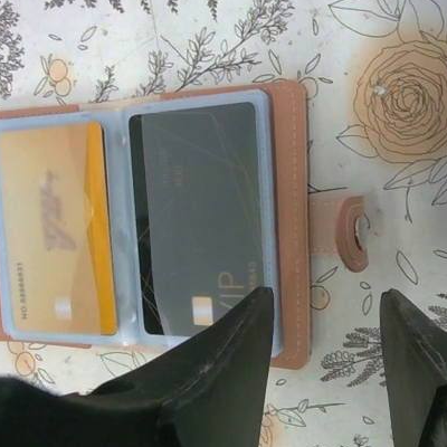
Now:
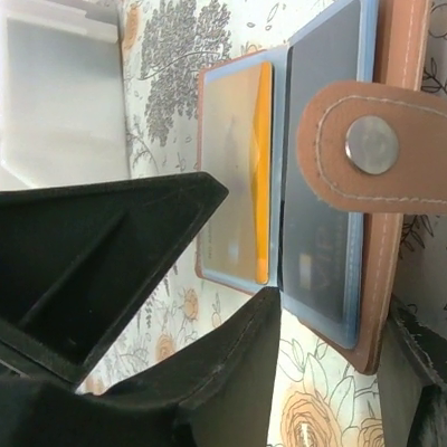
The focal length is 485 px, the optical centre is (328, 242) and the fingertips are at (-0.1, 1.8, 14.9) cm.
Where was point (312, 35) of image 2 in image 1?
[179, 114]
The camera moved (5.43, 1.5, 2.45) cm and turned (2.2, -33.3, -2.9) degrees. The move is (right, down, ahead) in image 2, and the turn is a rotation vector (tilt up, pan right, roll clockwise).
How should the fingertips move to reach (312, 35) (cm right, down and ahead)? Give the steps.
Match in image 1: (179, 114)
Lens distortion: small
Corrected for the turn = (179, 114) rotated by (-2.2, 33.3, 2.9) degrees = (475, 134)
Disparity in x = 475 - 312 = 163 px
Pixels from centre = 475 - 328 = 147 px
Depth = (focal length * move right - pixels from centre * move ahead) / disparity = (485 * 5.43 - 147 * 2.45) / 163 = (2633.55 - 360.15) / 163 = 2273.4 / 163 = 13.9 cm
Right of the camera = (x - centre x) * depth / focal length = (312 - 328) * 13.9 / 485 = -0.5 cm
Down from the camera = (y - centre y) * depth / focal length = (35 - 242) * 13.9 / 485 = -5.9 cm
From the fingertips = (right, down, depth) - fingertips = (-0.5, -5.9, 13.9) - (-0.1, 1.8, 14.9) = (-0.4, -7.7, -1.0) cm
Is that point where the fingertips would close? no
